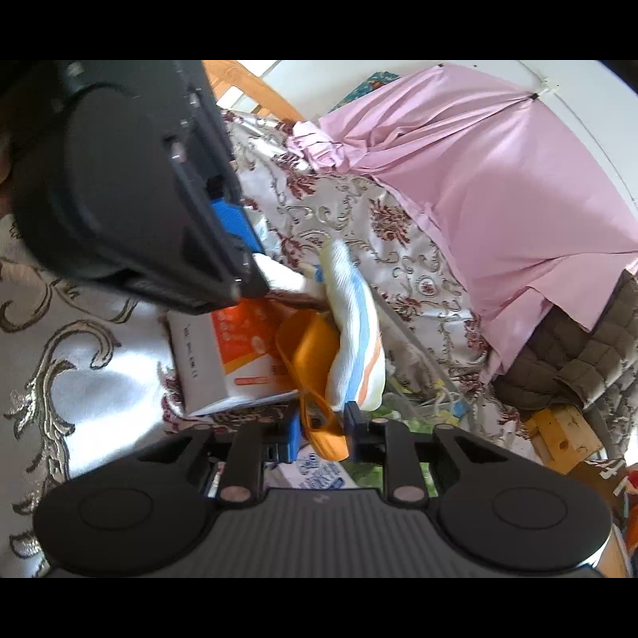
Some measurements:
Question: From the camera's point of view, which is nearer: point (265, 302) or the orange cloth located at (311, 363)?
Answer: The orange cloth located at (311, 363)

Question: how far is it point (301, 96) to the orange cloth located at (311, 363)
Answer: Roughly 1449 mm

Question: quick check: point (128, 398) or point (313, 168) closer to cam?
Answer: Point (128, 398)

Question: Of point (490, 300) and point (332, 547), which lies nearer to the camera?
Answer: Point (332, 547)

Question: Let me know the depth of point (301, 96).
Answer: Roughly 1042 mm

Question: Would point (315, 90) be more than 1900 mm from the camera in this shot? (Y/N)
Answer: N

